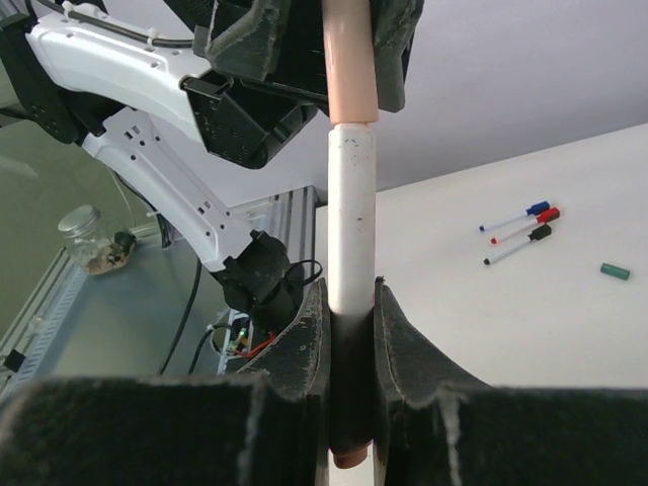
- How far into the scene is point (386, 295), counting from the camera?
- approx. 129 millimeters
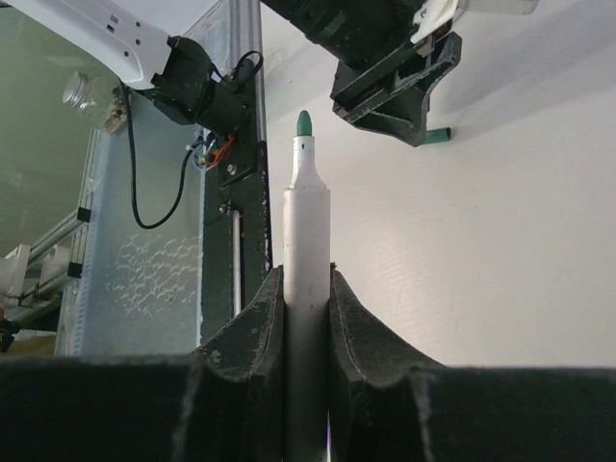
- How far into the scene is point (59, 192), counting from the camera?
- approx. 1744 millimeters
